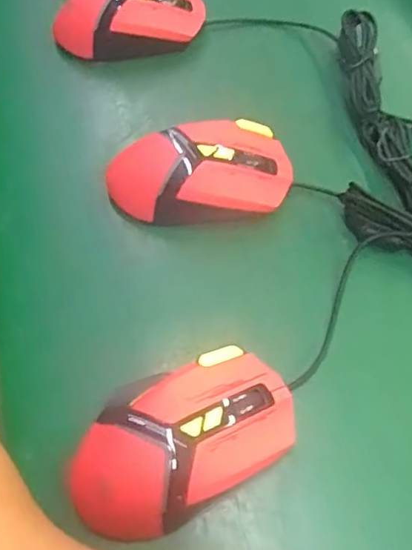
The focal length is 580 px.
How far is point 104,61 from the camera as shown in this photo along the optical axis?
464mm

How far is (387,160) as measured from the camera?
0.398 m

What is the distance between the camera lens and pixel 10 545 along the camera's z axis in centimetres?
20.8

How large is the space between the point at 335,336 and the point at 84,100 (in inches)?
10.57

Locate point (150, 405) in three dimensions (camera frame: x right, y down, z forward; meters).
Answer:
(-0.028, 0.066, 0.303)

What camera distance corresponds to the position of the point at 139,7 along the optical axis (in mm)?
439

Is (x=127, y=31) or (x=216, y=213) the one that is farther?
(x=127, y=31)

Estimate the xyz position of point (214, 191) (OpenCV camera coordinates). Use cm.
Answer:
(0.5, -5.4, 36.7)

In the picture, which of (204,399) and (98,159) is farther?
(98,159)

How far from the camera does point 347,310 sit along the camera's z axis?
35.6 centimetres

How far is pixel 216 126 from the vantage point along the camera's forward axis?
383 mm

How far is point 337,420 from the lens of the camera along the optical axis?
33.9 cm

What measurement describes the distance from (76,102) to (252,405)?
0.933 ft

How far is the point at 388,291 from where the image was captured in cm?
36.3

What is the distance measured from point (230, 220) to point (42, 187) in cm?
14.0

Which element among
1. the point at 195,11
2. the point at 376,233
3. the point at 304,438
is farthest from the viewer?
the point at 195,11

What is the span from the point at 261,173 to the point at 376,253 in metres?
0.089

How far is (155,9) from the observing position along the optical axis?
43.9cm

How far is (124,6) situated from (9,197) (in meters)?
0.176

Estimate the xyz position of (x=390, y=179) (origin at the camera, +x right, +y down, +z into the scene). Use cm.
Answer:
(12.9, -6.8, 40.8)

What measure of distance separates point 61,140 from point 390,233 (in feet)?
0.818

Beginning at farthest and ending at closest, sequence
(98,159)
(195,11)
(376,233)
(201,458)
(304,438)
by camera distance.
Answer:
1. (195,11)
2. (98,159)
3. (376,233)
4. (304,438)
5. (201,458)

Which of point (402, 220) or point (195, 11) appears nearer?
point (402, 220)
